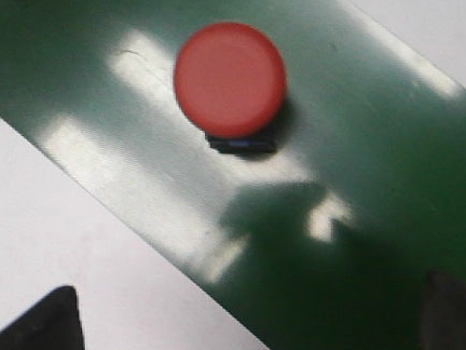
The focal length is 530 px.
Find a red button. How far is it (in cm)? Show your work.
Position in the image: (231, 82)
Edges: (229, 23), (229, 137)
Apparent span = 137 - 23 = 114 px
Actual span ≈ 3.8 cm
Distance = focal length * actual span / apparent span = 530 * 3.8 / 114 = 17.7 cm
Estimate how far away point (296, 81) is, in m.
0.242
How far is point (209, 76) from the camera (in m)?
0.173
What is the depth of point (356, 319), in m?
0.235
